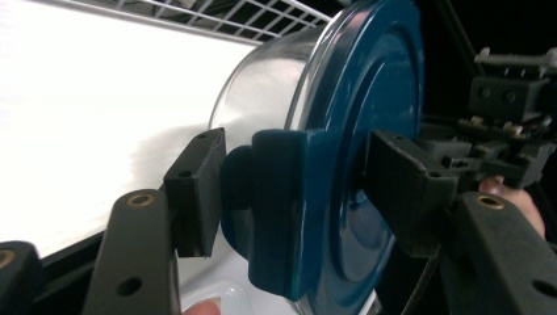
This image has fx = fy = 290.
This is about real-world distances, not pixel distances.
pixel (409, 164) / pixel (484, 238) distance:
3 cm
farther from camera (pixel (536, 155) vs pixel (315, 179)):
pixel (536, 155)
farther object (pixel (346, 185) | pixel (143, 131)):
pixel (143, 131)
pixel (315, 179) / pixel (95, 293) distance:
6 cm
